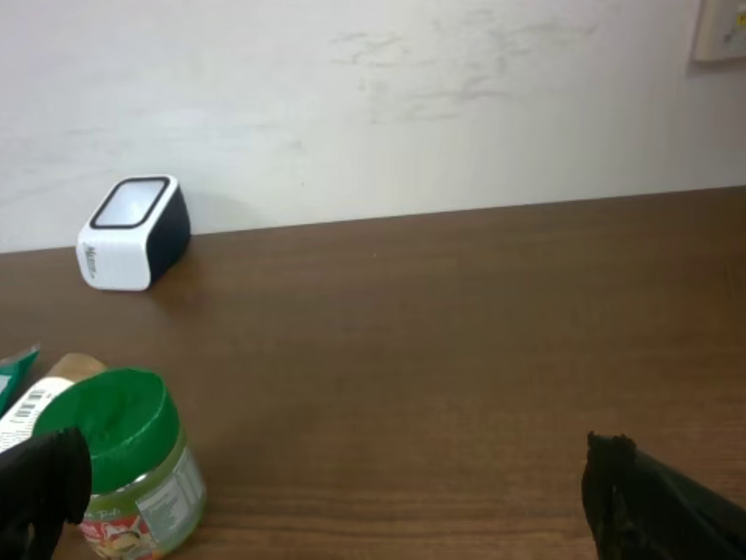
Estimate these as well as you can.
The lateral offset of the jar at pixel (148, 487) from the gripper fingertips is 8.4 cm left.
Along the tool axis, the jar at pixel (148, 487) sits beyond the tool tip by 10.6 cm.
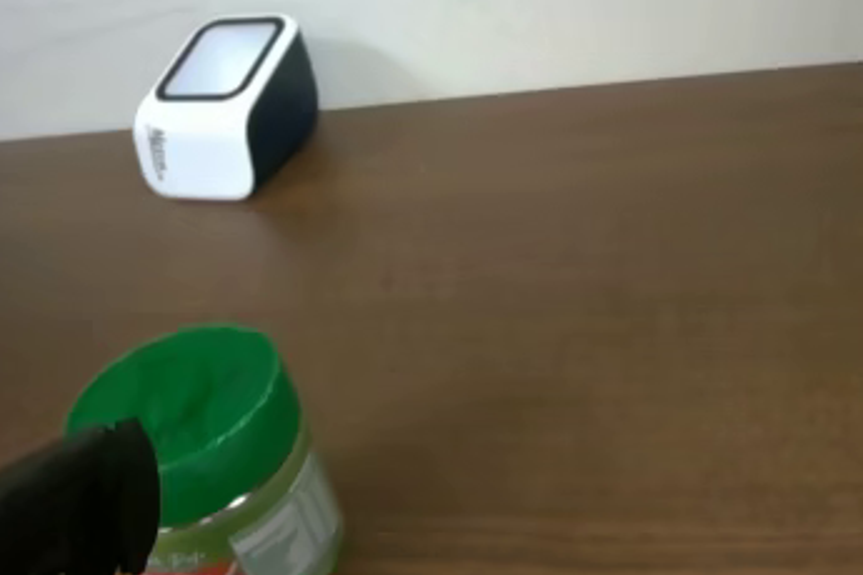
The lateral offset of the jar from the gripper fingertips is 8.4 cm left.
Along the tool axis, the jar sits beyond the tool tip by 10.6 cm.
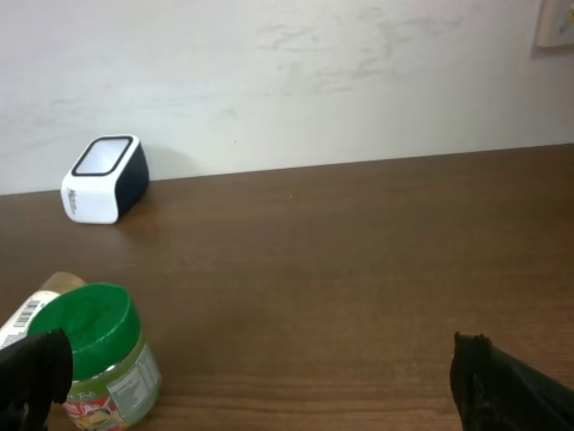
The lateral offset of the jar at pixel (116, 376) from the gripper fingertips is 8.4 cm left.
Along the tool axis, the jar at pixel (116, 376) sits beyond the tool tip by 10.6 cm.
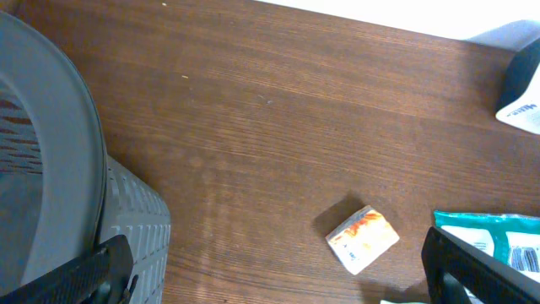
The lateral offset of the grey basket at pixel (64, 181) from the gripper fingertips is 6.3 cm left.
